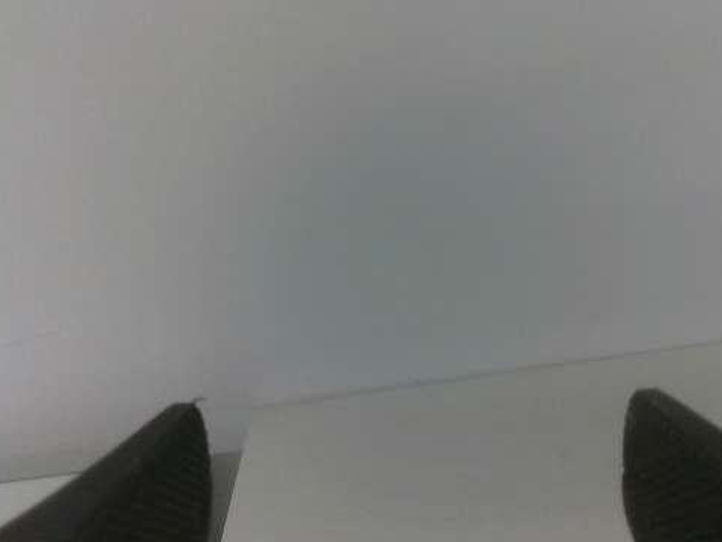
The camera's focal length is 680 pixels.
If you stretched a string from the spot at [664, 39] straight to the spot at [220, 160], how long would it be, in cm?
36.7
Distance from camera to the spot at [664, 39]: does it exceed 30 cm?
Yep
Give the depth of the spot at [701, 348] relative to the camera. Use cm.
65.6
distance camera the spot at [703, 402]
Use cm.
59.5
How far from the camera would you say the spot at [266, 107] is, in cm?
55.5
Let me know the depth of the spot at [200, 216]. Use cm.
60.3
